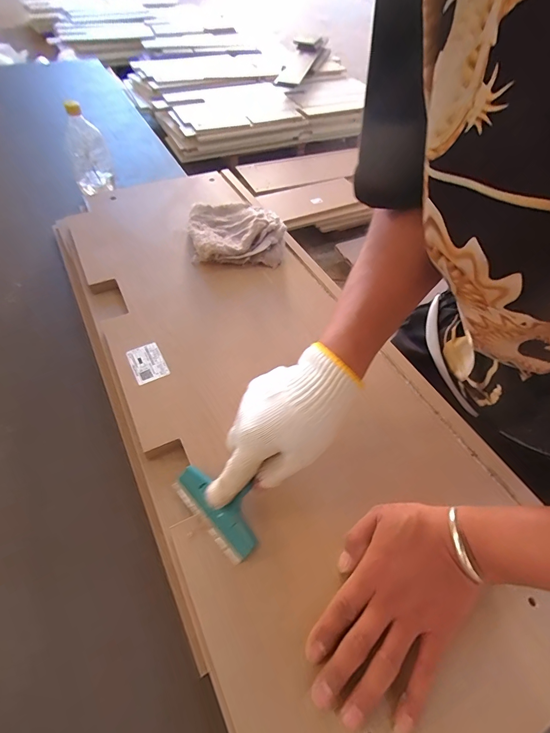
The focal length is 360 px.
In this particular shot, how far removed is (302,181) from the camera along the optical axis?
1.865 metres

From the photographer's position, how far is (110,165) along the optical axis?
2.835 ft

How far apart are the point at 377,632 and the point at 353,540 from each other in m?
0.068

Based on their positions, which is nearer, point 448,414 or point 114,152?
point 448,414

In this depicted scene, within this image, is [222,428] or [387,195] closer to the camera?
[387,195]

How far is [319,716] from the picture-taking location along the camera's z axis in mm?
268

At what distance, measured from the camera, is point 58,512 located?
48.4 cm

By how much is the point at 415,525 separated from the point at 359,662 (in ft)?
0.367

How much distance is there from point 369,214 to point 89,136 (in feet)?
4.493

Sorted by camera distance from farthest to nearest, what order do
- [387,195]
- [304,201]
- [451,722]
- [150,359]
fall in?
[304,201] > [150,359] > [387,195] > [451,722]

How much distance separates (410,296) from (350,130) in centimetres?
251.6

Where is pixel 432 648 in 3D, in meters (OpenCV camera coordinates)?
(0.123, 0.220, 0.279)

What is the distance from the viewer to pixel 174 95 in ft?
7.049

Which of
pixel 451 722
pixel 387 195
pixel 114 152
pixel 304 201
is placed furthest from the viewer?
pixel 304 201

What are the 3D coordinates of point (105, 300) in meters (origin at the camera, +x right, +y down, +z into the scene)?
(-0.258, -0.100, 0.543)

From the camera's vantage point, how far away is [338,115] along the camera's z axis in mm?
2320

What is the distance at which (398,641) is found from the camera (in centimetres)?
27.7

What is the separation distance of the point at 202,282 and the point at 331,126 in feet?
7.535

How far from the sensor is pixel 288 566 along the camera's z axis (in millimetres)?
328

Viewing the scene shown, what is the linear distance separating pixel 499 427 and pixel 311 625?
339 millimetres

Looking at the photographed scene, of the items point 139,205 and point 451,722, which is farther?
point 139,205

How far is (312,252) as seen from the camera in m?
1.763

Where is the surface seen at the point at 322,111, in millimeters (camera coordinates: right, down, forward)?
(305, -1631, 2288)
